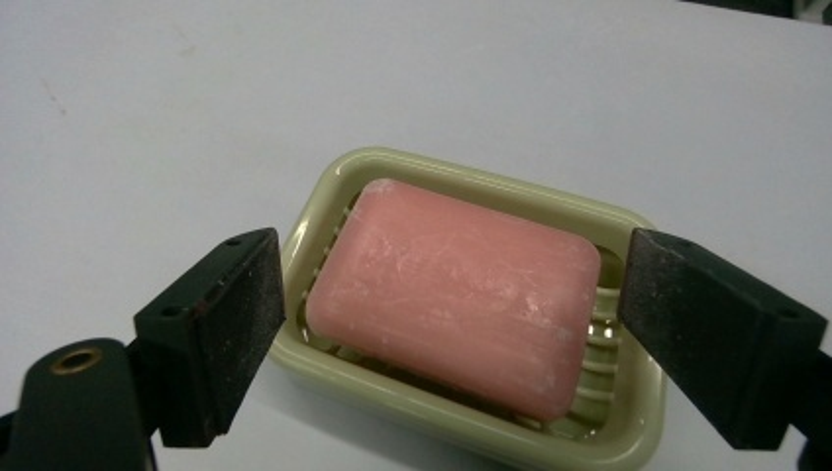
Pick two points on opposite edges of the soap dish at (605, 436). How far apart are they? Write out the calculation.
Actual span ≈ 8.5 cm
Opposite edges: (445, 439), (513, 181)
Apparent span = sqrt((513 - 445)^2 + (439 - 181)^2) = 267 px
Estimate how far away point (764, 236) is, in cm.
17.0
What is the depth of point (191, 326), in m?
0.063
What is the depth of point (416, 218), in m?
0.128
